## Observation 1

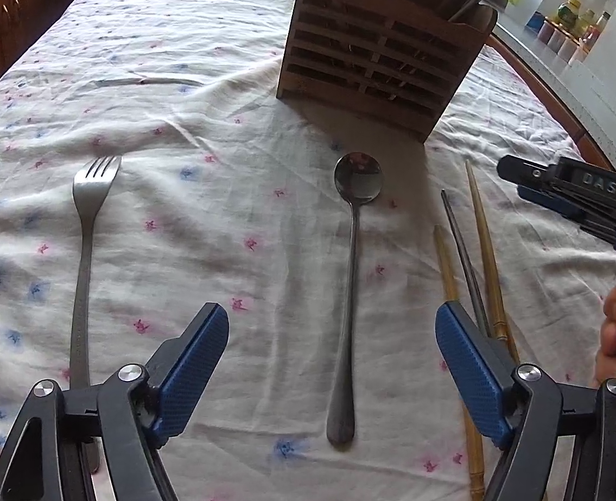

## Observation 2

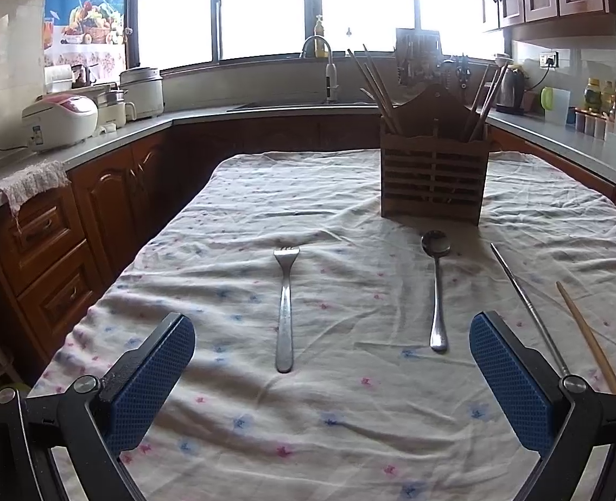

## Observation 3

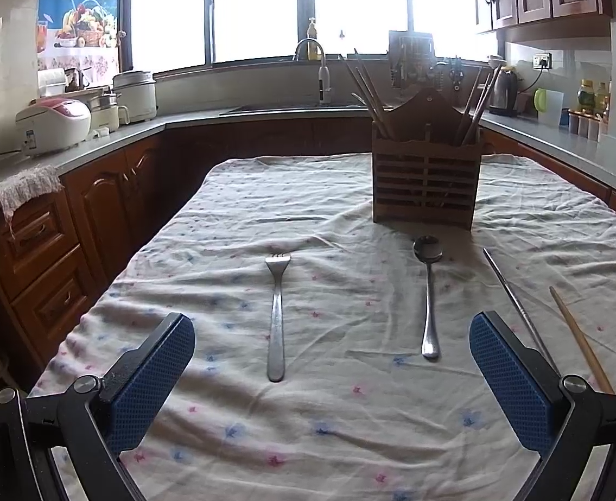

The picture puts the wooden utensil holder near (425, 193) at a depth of 42.5cm.
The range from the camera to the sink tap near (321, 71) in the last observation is 164.8cm.
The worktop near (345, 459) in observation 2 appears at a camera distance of 16.9cm.
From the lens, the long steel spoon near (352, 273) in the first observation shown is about 19.1cm away.
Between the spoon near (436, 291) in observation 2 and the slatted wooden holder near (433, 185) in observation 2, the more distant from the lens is the slatted wooden holder.
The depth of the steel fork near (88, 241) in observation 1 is 15.9cm.
